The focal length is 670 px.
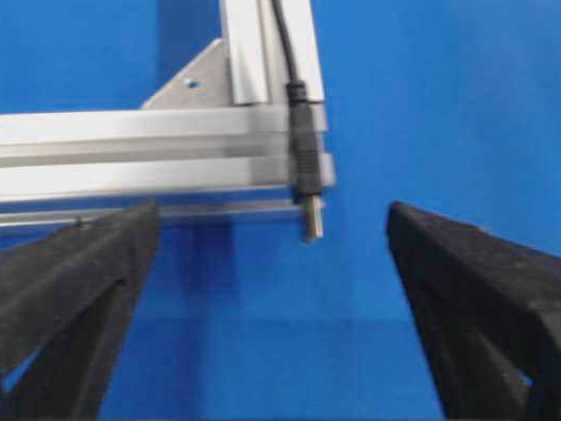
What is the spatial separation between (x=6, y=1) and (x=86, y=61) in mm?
43

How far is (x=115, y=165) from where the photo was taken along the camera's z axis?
208 millimetres

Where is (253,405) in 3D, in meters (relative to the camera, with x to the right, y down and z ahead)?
(-0.008, 0.061, 0.211)

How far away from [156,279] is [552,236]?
14.3 cm

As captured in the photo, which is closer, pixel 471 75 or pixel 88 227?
pixel 88 227

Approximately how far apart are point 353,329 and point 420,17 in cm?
13.7

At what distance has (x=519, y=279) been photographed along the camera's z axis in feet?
0.32

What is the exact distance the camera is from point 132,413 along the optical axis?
0.20 m

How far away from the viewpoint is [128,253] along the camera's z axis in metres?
0.13

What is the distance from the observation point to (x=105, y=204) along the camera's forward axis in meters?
0.21

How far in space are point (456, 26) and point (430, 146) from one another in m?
0.06

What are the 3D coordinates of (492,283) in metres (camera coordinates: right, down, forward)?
(0.030, 0.010, 0.097)

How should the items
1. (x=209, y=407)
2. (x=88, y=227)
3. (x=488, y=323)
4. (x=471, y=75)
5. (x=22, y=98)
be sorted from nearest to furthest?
(x=488, y=323) → (x=88, y=227) → (x=209, y=407) → (x=22, y=98) → (x=471, y=75)

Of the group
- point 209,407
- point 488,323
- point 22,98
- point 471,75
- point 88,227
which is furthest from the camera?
point 471,75

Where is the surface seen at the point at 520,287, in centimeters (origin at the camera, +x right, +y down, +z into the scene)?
(3.3, 1.1, 9.3)

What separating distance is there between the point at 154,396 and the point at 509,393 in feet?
0.41

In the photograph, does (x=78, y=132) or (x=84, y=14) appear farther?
(x=84, y=14)

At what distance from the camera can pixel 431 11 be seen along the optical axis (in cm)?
28.2

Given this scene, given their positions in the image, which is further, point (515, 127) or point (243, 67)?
point (515, 127)

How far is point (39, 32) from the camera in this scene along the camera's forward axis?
9.95 inches

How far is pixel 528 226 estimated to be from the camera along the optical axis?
0.25 meters

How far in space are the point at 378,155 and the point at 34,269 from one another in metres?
0.17

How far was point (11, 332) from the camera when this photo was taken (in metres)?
0.08
